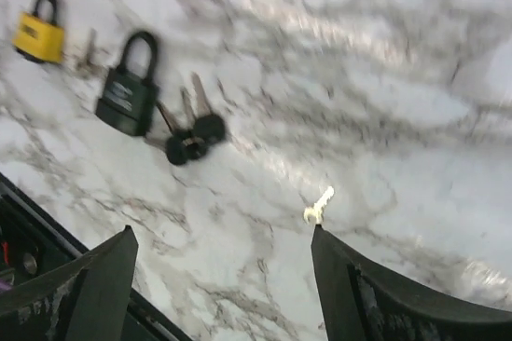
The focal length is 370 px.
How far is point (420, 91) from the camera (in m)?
0.23
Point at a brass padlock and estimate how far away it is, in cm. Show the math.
Pixel: (40, 38)
Endpoints: (18, 25), (63, 29)
Apparent size = √((63 - 18)² + (29 - 25)²) = 45 px
True size ≈ 4.6 cm
Distance from the camera = focal length × true size / apparent size = 370 × 4.6 / 45 = 37.8 cm
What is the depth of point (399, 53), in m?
0.23
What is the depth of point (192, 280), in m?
0.36
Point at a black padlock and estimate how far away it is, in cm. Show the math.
Pixel: (129, 97)
Endpoints: (117, 129), (153, 36)
Apparent size = √((153 - 117)² + (129 - 36)²) = 100 px
True size ≈ 8.6 cm
Distance from the camera = focal length × true size / apparent size = 370 × 8.6 / 100 = 31.8 cm
